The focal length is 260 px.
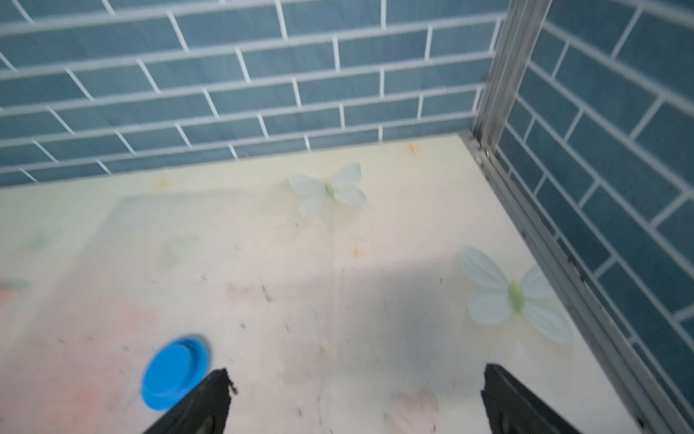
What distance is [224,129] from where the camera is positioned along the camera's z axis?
1.365 feet

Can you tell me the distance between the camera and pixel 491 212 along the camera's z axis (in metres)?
0.32

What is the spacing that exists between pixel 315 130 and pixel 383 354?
0.32 metres

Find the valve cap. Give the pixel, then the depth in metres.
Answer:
(176, 370), 0.210 metres

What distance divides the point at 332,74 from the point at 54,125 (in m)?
0.42

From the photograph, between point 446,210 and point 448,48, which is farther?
point 448,48

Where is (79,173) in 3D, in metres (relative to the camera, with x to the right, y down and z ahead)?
(-0.457, -0.069, 0.451)

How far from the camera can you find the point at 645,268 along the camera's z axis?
239 mm

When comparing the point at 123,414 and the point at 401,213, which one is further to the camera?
the point at 401,213

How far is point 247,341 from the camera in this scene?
9.25 inches

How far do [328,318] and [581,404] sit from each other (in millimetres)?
206

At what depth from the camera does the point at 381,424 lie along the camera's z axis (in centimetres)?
18.8

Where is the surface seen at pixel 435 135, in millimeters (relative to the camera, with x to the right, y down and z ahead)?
(146, -124, 436)

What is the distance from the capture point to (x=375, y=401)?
7.79 inches

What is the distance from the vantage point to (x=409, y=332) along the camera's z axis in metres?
0.23

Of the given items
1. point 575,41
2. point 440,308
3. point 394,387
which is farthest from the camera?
point 575,41

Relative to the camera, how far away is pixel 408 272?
269 mm

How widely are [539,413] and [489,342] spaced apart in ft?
0.58
